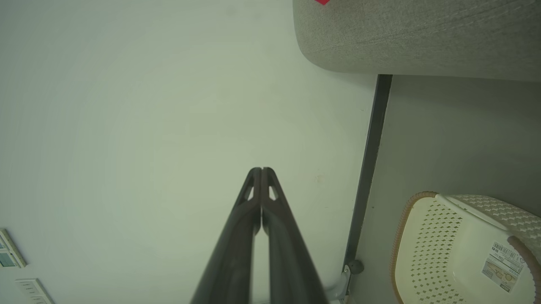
camera depth of the spot at (121, 173): 23 in
the spot at (333, 205)/the spot at (345, 107) closer to camera: the spot at (345, 107)
estimated 3D distance, the spot at (345, 107) to the spot at (121, 173): 27 in
